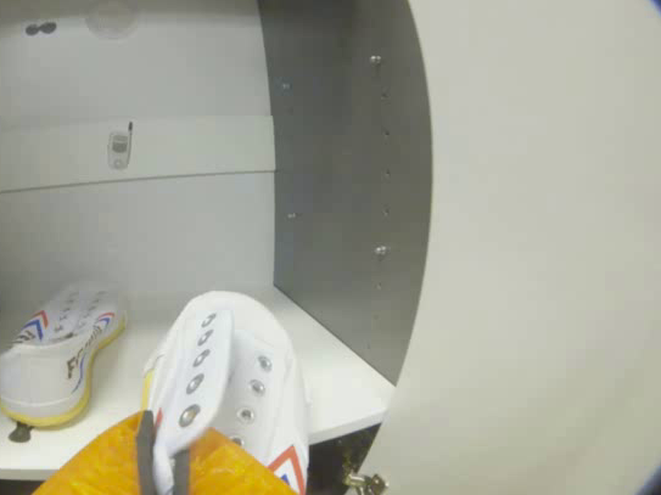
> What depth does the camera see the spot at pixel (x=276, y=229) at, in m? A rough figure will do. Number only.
0.48
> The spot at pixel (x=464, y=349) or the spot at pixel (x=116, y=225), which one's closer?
spot at pixel (x=464, y=349)
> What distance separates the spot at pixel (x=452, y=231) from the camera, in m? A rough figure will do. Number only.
0.22
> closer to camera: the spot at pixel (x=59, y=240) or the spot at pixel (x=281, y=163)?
spot at pixel (x=59, y=240)
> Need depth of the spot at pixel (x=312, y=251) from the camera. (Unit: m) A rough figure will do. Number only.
0.40
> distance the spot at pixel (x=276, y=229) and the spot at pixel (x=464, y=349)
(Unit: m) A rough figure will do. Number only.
0.31
